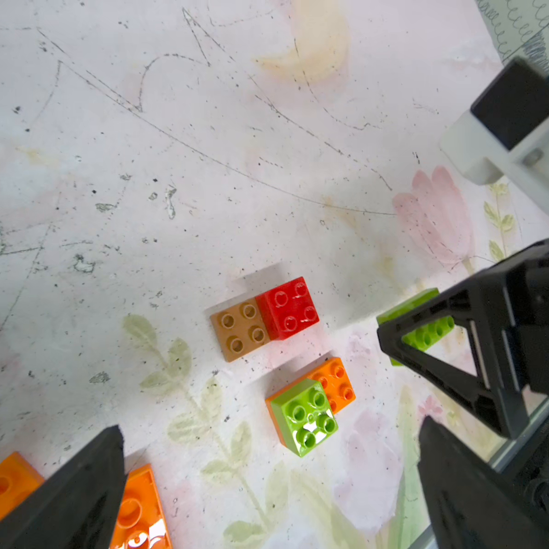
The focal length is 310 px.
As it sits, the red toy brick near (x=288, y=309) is three centimetres tall.
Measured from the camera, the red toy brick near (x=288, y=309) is twenty-one centimetres away.
